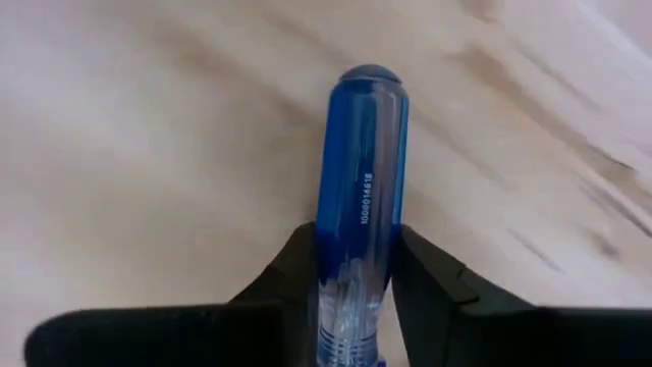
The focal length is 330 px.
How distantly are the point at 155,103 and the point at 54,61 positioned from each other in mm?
31

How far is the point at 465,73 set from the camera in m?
0.116

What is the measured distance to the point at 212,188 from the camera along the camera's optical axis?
0.109 m

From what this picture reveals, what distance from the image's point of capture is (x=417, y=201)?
120mm

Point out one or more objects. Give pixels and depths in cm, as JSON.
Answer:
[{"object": "blue-handled screwdriver", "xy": [359, 194], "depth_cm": 8.6}]

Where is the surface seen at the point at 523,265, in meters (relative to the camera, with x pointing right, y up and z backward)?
(0.077, -0.032, -0.130)

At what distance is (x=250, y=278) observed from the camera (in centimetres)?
11.5

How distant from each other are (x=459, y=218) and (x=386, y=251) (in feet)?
0.152

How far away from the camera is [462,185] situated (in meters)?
0.121

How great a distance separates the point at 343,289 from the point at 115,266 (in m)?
0.078

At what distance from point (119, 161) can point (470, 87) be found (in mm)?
121

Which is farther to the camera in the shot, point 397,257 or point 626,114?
point 626,114

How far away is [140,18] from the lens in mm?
100

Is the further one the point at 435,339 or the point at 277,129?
the point at 277,129

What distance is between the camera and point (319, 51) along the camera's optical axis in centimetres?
10.8

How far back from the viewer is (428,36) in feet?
0.367

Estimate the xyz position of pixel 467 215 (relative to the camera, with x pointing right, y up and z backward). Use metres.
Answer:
(0.051, -0.011, -0.123)

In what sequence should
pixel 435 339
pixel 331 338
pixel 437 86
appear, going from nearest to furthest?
pixel 435 339 < pixel 331 338 < pixel 437 86
